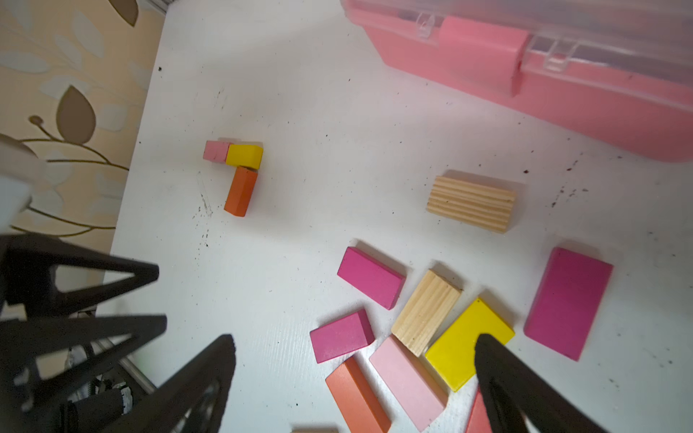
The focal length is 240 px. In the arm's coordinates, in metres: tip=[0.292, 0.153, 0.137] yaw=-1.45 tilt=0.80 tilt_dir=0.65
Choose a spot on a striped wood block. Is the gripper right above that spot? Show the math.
Striped wood block: at (426, 312)
Going straight down, the gripper lands at: (419, 309)
Offset right in the image ~ 0.005 m
Offset up in the image ~ -0.003 m
Image right, in the arm's axes = (cos(yaw), sin(yaw)) = (cos(-1.45), sin(-1.45)) = (0.121, -0.993)
Image up, in the arm's axes = (-sin(yaw), cos(yaw)) = (0.993, 0.121)
Move = offset right * image right + offset up * image up = 0.005 * (0.121, -0.993) + (-0.003) * (0.993, 0.121) = (-0.002, -0.005) m
Target = tip + move = (0.292, 0.153) + (-0.002, -0.005) = (0.290, 0.148) m
Length of the move = sqrt((-0.002)**2 + (-0.005)**2) = 0.005 m
Lined up (within 0.02 m)? 0.005 < 0.02, so yes
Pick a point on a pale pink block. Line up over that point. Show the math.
Pale pink block: at (407, 379)
Going straight down, the gripper lands at: (419, 309)
Offset right in the image ~ -0.012 m
Offset up in the image ~ -0.051 m
Image right, in the arm's axes = (cos(yaw), sin(yaw)) = (cos(-1.45), sin(-1.45)) = (0.121, -0.993)
Image up, in the arm's axes = (-sin(yaw), cos(yaw)) = (0.993, 0.121)
Move = offset right * image right + offset up * image up = -0.012 * (0.121, -0.993) + (-0.051) * (0.993, 0.121) = (-0.052, 0.006) m
Target = tip + move = (0.292, 0.153) + (-0.052, 0.006) = (0.240, 0.159) m
Length of the move = sqrt((-0.052)**2 + 0.006**2) = 0.052 m
Lined up to begin with (within 0.02 m)? 0.052 >= 0.02, so no
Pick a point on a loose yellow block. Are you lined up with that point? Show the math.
Loose yellow block: at (458, 344)
Going straight down, the gripper lands at: (419, 309)
Offset right in the image ~ 0.028 m
Offset up in the image ~ -0.021 m
Image right, in the arm's axes = (cos(yaw), sin(yaw)) = (cos(-1.45), sin(-1.45)) = (0.121, -0.993)
Image up, in the arm's axes = (-sin(yaw), cos(yaw)) = (0.993, 0.121)
Move = offset right * image right + offset up * image up = 0.028 * (0.121, -0.993) + (-0.021) * (0.993, 0.121) = (-0.017, -0.030) m
Target = tip + move = (0.292, 0.153) + (-0.017, -0.030) = (0.275, 0.123) m
Length of the move = sqrt((-0.017)**2 + (-0.030)**2) = 0.034 m
Lined up (within 0.02 m)? 0.034 >= 0.02, so no
